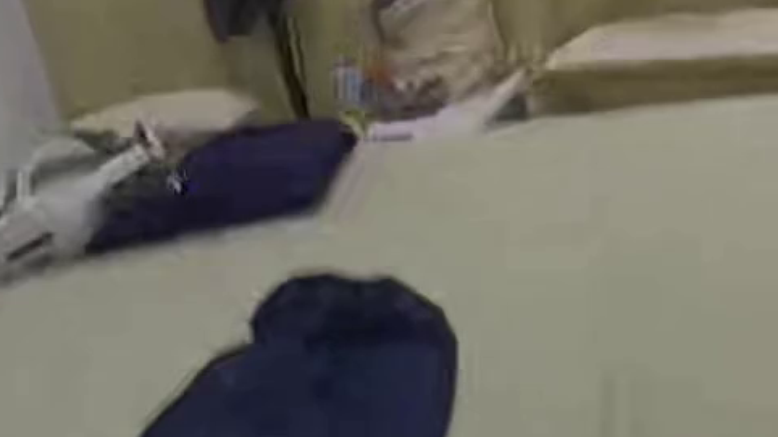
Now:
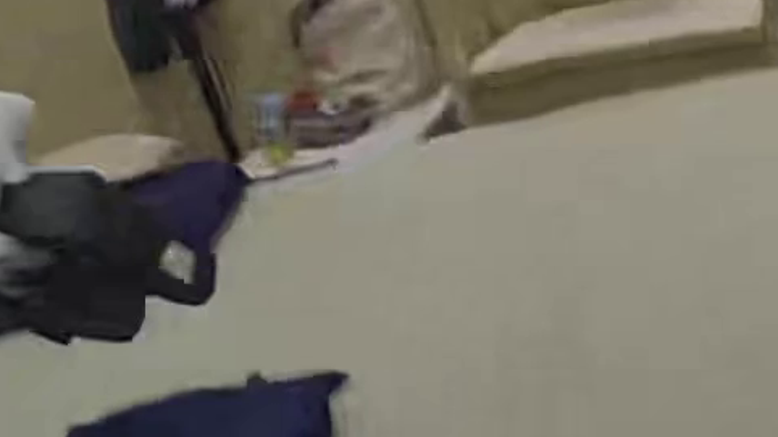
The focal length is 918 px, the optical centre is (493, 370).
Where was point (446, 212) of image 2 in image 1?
[544, 182]
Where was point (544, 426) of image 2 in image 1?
[648, 339]
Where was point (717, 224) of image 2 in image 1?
[776, 211]
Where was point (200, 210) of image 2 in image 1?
[320, 161]
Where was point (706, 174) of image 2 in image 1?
[766, 173]
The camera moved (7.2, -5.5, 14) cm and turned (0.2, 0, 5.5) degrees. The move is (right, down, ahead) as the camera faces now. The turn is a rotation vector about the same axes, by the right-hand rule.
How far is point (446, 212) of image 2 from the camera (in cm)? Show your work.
Match in image 1: (544, 182)
Lens distortion: small
With the camera's turn undone = (544, 182) rotated by (-0.2, 0, -5.5) degrees = (526, 181)
Parallax in x = 526 - 446 = 80 px
Pixels from centre = 526 - 493 = 33 px
Depth = (focal length * move right - pixels from centre * move ahead) / parallax = (918 * 7.2 - 33 * 14) / 80 = (6609.6 - 462) / 80 = 6147.6 / 80 = 76.8 cm
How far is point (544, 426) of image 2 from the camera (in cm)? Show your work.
Match in image 1: (648, 339)
Lens distortion: small
With the camera's turn undone = (648, 339) rotated by (-0.2, 0, -5.5) degrees = (644, 327)
Parallax in x = 644 - 544 = 100 px
Pixels from centre = 644 - 493 = 151 px
Depth = (focal length * move right - pixels from centre * move ahead) / parallax = (918 * 7.2 - 151 * 14) / 100 = (6609.6 - 2114) / 100 = 4495.6 / 100 = 45.0 cm
